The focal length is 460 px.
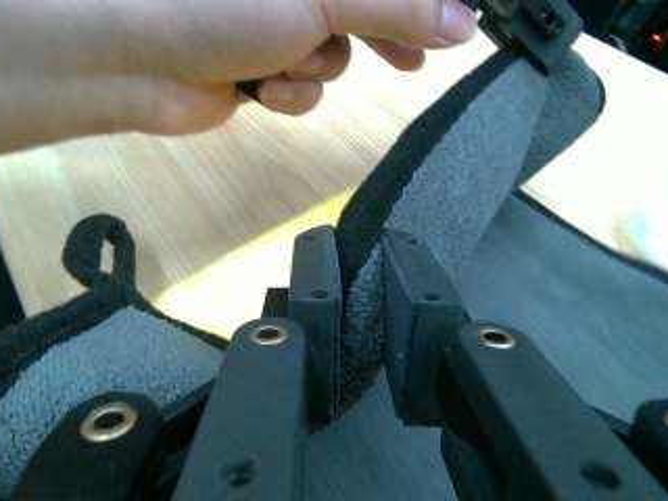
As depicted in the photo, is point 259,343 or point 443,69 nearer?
point 259,343

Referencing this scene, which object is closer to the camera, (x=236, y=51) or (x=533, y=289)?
(x=236, y=51)

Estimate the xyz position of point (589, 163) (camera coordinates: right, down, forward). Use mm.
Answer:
(182, -62, 328)

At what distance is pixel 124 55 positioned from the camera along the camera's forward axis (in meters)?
0.126

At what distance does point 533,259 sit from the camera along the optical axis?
9.83 inches

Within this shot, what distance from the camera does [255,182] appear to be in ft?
0.836

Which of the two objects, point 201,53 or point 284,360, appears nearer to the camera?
point 284,360

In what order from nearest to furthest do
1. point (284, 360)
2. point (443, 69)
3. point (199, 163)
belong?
point (284, 360) → point (199, 163) → point (443, 69)

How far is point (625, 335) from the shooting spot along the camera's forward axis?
0.739ft

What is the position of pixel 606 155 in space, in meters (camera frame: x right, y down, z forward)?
(0.202, -0.071, 0.342)

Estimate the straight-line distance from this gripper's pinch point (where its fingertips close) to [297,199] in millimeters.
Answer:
145

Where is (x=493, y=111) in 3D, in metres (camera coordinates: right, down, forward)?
(0.058, -0.051, 0.168)

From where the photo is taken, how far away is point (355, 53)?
15.18 inches

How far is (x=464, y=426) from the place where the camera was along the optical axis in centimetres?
6.7

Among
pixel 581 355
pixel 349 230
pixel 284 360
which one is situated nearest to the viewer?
pixel 284 360

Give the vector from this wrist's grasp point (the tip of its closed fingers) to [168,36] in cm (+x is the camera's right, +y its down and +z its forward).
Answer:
(-5.2, -6.7, 1.3)

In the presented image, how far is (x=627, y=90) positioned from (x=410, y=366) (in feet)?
1.550

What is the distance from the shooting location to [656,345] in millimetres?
224

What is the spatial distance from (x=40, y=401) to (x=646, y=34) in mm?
2178

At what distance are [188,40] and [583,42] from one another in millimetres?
513

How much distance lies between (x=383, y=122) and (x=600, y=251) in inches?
6.25

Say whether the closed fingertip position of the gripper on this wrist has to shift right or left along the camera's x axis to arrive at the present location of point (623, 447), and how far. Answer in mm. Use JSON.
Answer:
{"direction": "right", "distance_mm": 26}

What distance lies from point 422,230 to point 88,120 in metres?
0.107

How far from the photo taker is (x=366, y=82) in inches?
13.91

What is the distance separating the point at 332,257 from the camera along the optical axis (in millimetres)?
92

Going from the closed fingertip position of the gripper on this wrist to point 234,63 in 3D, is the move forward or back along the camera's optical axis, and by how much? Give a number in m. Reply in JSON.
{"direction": "forward", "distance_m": 0.028}

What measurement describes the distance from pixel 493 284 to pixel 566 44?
113mm
